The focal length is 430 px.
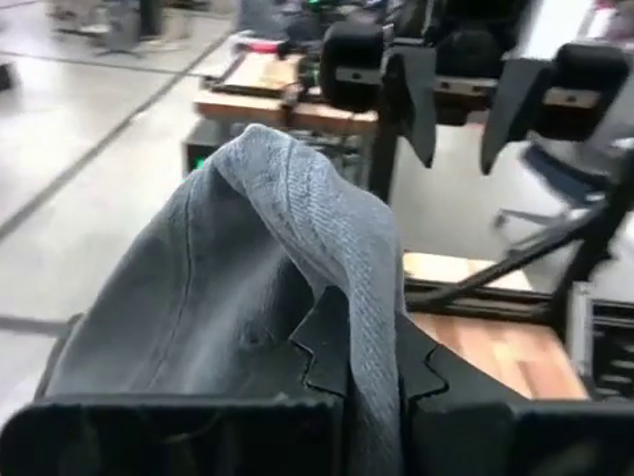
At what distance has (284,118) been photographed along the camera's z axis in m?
1.674

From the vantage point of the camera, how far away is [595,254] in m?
0.705

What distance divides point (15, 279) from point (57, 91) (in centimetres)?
263.0

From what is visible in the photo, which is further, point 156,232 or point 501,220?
point 501,220

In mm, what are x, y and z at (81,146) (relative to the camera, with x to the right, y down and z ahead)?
(-1707, -664, 3062)

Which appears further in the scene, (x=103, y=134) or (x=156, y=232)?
(x=103, y=134)

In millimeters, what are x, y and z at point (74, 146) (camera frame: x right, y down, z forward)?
(-1748, -661, 3049)

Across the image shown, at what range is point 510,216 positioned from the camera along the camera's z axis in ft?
9.519

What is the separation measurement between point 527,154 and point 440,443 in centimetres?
283.3

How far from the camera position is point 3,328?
1.710m

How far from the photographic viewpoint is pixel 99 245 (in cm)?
220.4

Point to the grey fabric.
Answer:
(284,266)

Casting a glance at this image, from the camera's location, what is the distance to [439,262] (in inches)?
36.26

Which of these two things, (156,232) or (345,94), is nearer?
(156,232)

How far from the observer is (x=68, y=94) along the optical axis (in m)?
3.825

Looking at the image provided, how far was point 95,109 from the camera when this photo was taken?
11.884 ft

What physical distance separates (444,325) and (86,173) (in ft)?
8.849

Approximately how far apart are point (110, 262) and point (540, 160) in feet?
7.878
